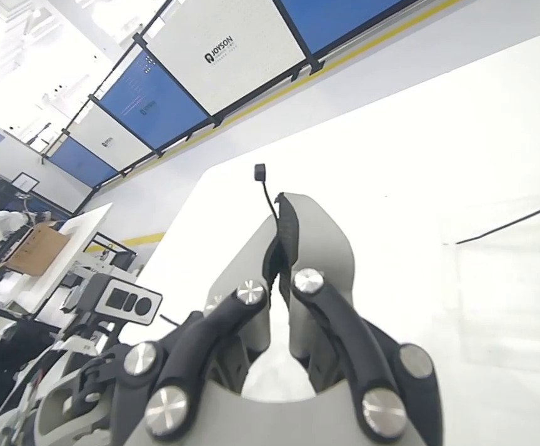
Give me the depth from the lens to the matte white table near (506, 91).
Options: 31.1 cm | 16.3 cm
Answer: 31.1 cm
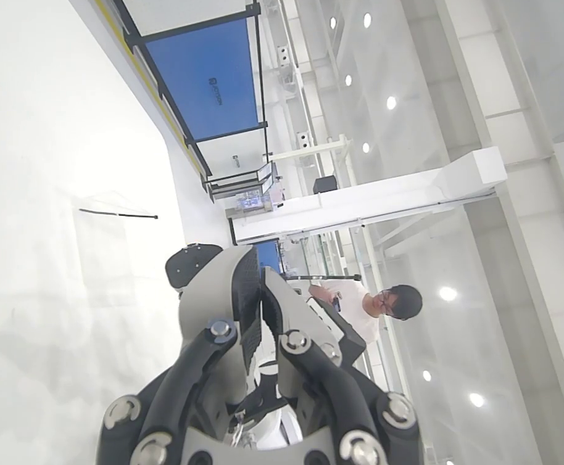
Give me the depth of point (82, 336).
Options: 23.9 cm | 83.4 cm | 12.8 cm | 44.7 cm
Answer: 23.9 cm
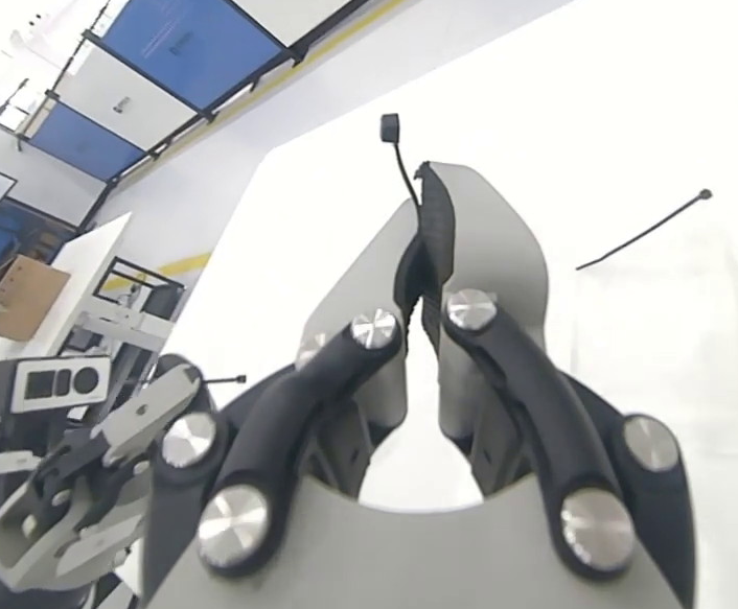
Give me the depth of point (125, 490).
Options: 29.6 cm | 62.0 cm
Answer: 29.6 cm
